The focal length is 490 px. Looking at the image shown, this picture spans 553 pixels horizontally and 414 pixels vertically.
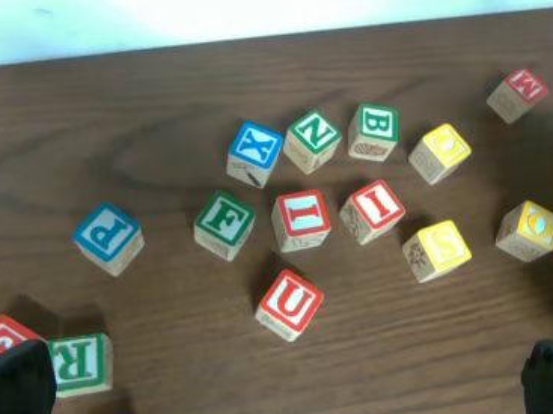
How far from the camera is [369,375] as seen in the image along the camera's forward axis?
317 mm

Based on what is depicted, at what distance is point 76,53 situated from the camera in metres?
0.39

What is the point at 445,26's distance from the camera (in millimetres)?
463

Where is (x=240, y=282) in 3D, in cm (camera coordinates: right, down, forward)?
(-2.4, 5.0, 33.0)

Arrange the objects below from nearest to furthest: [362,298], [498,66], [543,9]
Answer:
[362,298]
[498,66]
[543,9]

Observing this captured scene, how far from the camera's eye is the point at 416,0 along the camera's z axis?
43.8 centimetres

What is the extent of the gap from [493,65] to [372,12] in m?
0.12

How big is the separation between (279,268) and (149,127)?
145 millimetres

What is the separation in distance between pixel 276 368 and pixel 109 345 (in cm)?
10.2

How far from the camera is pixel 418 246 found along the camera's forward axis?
33.3 centimetres

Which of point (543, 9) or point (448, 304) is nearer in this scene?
point (448, 304)

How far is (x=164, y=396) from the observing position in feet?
0.96

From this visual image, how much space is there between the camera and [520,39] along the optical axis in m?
0.47

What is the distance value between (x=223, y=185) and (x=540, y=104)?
30.1 centimetres

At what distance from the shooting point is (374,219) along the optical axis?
0.33 meters

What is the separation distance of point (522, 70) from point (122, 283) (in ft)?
1.19

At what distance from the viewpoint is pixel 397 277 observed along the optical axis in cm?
34.8

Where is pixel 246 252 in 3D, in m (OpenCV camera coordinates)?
(-0.021, 0.031, 0.339)

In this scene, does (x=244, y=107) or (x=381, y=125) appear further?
(x=244, y=107)

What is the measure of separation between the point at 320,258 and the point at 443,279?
0.09 metres

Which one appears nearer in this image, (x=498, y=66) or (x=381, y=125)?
(x=381, y=125)

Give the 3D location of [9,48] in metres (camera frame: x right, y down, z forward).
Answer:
(-0.200, -0.119, 0.366)

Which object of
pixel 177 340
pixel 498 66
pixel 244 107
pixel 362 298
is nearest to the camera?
pixel 177 340
